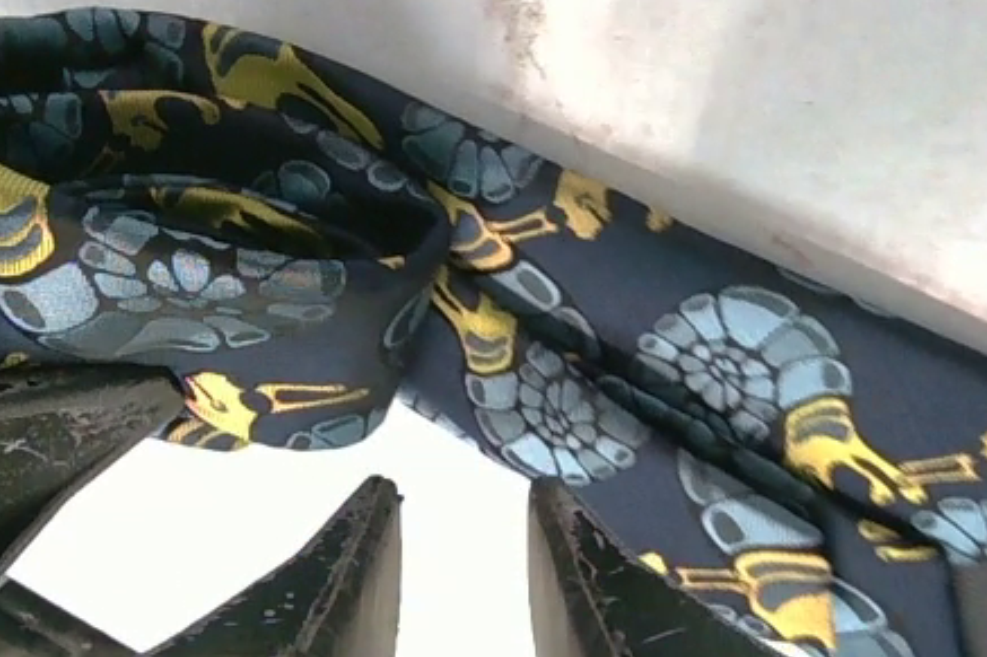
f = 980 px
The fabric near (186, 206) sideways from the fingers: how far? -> Just about 42 mm left.
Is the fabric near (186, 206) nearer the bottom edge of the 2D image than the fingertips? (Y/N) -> N.
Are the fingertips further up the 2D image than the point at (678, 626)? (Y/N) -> Y.
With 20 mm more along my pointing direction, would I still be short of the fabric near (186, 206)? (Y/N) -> Y
